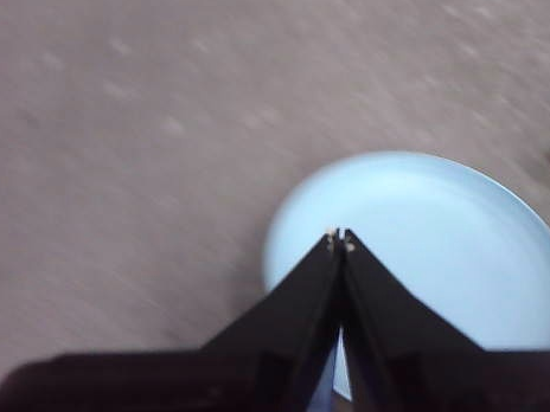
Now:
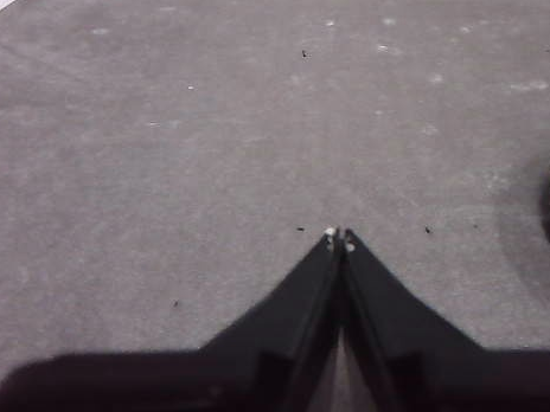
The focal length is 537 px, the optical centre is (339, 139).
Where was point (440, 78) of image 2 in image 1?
[175, 120]
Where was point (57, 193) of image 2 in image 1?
out of view
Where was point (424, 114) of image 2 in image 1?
[161, 178]
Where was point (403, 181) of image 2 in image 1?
[142, 276]
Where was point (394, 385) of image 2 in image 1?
on the gripper
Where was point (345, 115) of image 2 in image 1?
[78, 200]
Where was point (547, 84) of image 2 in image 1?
[277, 112]
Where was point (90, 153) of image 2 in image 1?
out of view
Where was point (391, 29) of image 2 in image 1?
[123, 57]
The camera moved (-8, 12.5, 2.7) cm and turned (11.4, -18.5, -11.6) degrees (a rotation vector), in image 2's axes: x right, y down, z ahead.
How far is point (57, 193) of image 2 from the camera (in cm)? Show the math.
Same point in image 1: out of view, so can't triangulate
Depth by eye ≈ 33.7 cm
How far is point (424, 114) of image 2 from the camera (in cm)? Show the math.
Same point in image 1: (161, 178)
Lens distortion: small
Without the rotation = (161, 178) rotated by (-11.4, 18.5, 11.6) degrees = (323, 265)
Parallax in y = 265 − 114 = 151 px
Pixels from centre = 265 − 139 = 126 px
Depth = (focal length × move down − pixels from centre × move ahead) / parallax = (537 × 12.5 − 126 × 2.7) / 151 = (6712.5 − 340.2) / 151 = 6372.3 / 151 = 42.2 cm
